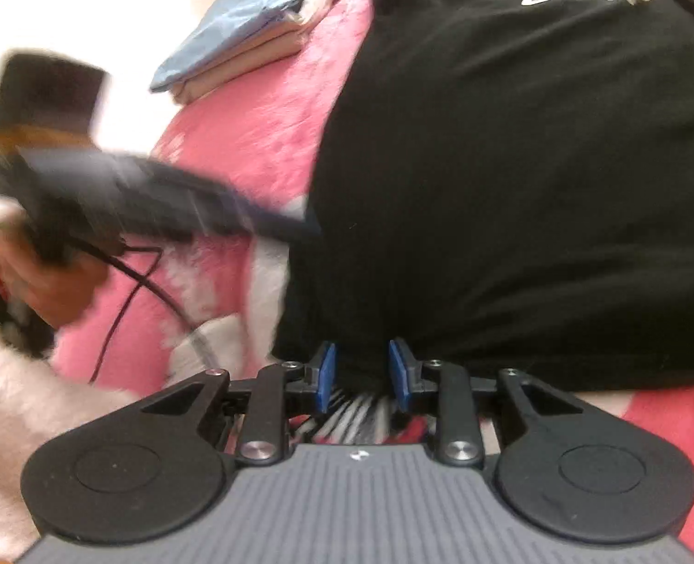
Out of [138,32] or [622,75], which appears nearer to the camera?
[622,75]

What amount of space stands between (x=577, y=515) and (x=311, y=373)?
3.09 inches

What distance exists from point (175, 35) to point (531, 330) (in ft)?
5.294

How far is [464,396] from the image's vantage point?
0.257 ft

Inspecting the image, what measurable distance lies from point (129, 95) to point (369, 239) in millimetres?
1329

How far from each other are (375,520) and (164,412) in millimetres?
59

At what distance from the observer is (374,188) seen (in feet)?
0.735

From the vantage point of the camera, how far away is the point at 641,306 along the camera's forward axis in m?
0.123

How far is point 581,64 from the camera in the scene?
177mm

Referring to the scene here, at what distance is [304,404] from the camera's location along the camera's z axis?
3.49 inches

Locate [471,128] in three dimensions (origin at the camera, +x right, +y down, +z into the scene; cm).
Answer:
(8.5, -10.7, 21.0)

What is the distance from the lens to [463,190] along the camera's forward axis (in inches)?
7.72

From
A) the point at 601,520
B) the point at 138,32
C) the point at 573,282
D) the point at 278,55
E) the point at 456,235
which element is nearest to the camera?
the point at 601,520

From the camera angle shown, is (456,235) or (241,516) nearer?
(241,516)

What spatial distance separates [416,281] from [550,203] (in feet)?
0.301

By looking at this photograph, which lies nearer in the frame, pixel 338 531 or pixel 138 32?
pixel 338 531

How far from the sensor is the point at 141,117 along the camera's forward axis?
1.040 meters

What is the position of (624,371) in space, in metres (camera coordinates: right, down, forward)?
(0.132, 0.044, 0.121)

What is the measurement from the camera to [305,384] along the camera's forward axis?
93mm

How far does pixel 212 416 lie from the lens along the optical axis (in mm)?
74

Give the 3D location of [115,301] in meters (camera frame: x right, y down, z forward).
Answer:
(-0.266, 0.022, 0.329)

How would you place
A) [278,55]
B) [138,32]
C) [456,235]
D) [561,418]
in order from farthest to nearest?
[138,32]
[278,55]
[456,235]
[561,418]
